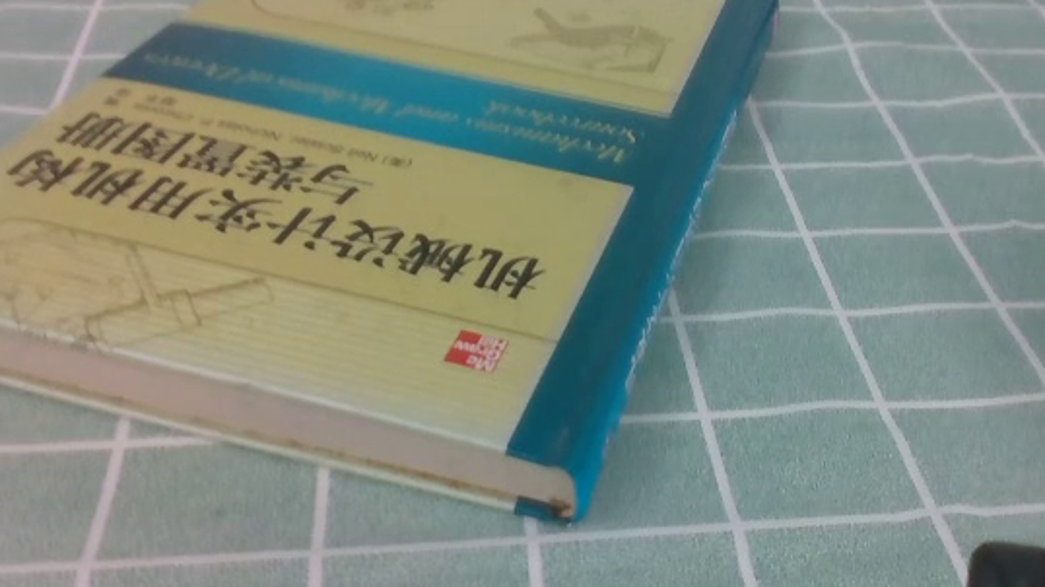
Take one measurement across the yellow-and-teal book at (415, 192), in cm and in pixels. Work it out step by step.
Actual span ≈ 19.3 cm
Edge pixels: (60, 104), (676, 258)
Span in pixels = sqrt((676 - 60)^2 + (258 - 104)^2) = 635 px
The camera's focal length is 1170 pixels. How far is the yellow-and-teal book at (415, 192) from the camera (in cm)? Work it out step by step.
Distance from the camera = focal length * actual span / span in pixels = 1170 * 19.3 / 635 = 35.6 cm
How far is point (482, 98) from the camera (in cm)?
37.6
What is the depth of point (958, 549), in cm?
28.0
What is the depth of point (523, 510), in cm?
28.1
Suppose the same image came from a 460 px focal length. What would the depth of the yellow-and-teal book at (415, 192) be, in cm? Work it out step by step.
Distance from the camera = focal length * actual span / span in pixels = 460 * 19.3 / 635 = 14.0 cm
